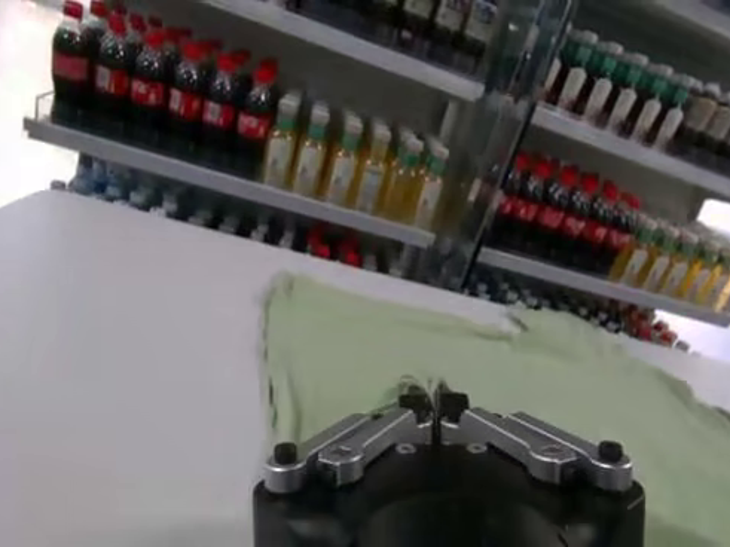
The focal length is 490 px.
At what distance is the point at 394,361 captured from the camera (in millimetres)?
470

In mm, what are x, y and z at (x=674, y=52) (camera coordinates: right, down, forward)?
(913, -652, 1382)

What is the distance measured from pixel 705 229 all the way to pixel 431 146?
3.189 feet

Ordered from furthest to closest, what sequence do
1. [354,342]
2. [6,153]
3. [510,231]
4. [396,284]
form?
[6,153]
[510,231]
[396,284]
[354,342]

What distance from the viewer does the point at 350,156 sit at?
112.7cm

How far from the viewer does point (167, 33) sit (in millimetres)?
1133

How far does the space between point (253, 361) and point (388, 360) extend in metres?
0.130

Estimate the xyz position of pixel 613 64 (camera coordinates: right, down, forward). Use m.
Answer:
(0.599, -0.503, 1.141)

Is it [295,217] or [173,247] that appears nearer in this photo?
[173,247]

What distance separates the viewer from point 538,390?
1.636 ft

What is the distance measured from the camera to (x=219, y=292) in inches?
19.30

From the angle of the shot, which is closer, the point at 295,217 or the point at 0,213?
the point at 0,213

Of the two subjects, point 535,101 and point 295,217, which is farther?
point 295,217

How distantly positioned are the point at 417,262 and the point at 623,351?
0.730 metres

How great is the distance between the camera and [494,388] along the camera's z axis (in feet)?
1.564

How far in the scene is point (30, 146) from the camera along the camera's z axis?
4.886 feet

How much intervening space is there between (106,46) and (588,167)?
1328 mm

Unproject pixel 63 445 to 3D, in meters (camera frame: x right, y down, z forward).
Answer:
(-0.170, 0.097, 0.287)

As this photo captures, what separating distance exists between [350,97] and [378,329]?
1021mm

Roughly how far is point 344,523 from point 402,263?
123.4 centimetres

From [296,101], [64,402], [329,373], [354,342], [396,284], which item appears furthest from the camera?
[296,101]

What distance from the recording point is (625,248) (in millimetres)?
1299

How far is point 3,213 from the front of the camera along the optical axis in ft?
1.666
